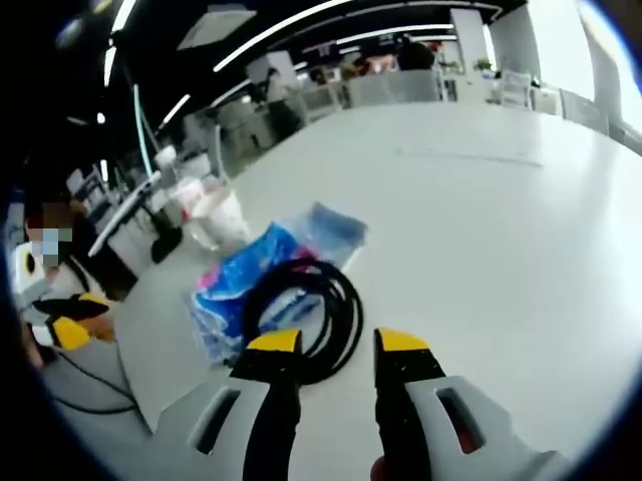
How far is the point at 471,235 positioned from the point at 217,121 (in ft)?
15.46

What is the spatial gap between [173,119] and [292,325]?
5.20 metres

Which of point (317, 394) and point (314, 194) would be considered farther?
point (314, 194)

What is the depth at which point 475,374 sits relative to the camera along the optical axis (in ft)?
0.31

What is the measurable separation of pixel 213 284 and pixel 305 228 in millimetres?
126

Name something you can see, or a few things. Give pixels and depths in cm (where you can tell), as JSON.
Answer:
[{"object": "cable", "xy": [306, 316]}, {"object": "cup", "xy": [216, 215], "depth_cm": 21.5}, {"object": "tissue pack", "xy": [246, 286], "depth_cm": 19.0}]

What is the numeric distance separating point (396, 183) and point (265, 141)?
4015mm

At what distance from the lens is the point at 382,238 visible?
218 mm

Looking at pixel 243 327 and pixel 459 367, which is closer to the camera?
pixel 459 367

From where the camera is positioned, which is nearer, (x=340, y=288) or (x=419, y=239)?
(x=340, y=288)

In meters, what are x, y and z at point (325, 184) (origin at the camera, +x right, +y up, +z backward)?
(-0.008, 0.084, -0.345)

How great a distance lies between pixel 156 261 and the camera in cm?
33.9

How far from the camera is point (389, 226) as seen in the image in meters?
0.23

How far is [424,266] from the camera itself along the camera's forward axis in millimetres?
176

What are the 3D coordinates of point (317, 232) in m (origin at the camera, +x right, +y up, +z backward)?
(-0.014, 0.003, -0.237)

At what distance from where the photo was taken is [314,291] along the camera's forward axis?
0.17 meters

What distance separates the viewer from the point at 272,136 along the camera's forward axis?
133.32 inches

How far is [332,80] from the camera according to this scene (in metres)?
2.31
